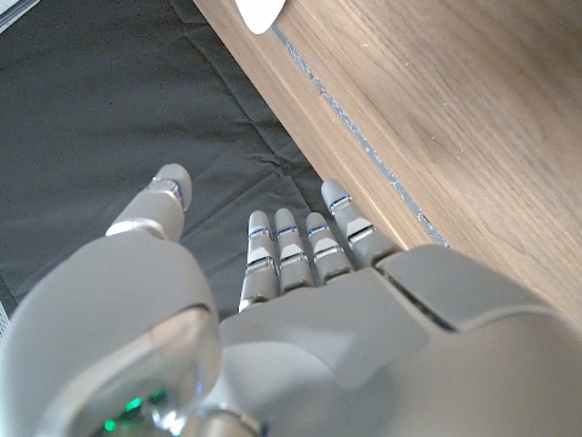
**Question:** Give an estimate of the distance between the surface at x=537, y=145 and the surface at x=257, y=39. Measure in mm.
**Answer:** roughly 381 millimetres

**Question:** What is the true 3D distance from the surface at x=563, y=278 to the surface at x=205, y=26? Measure in mm.
**Answer:** roughly 744 millimetres

**Question:** Can you tell me whether the surface at x=172, y=153 or the surface at x=495, y=124 is closer to the camera?
**Answer:** the surface at x=495, y=124

**Question:** Depth estimate for the surface at x=537, y=145, please. Measure in mm.
**Answer:** roughly 149 millimetres

**Question:** Out of the surface at x=257, y=39 and the surface at x=384, y=196, which one is the farther away?
**Answer:** the surface at x=257, y=39

**Question:** Which is closest to the camera between the surface at x=205, y=26 and the surface at x=563, y=278?
**Answer:** the surface at x=563, y=278

